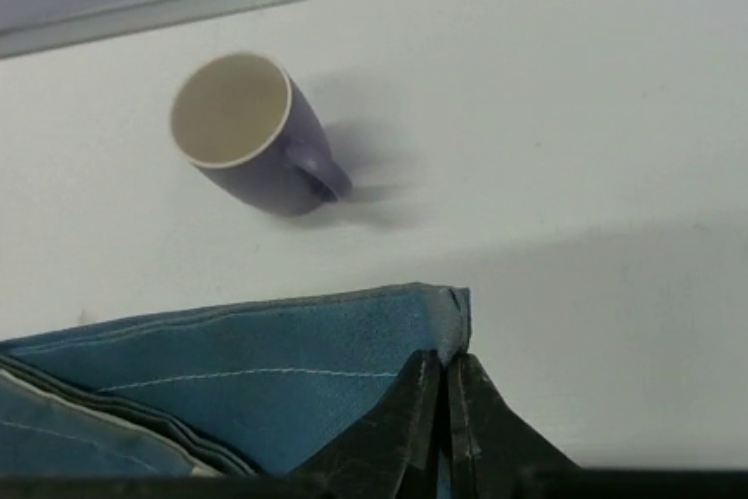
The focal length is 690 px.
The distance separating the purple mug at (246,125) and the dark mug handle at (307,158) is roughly 5.1 cm.
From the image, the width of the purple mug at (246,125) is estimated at 7.3 cm.
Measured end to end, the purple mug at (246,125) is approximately 11.0 cm.
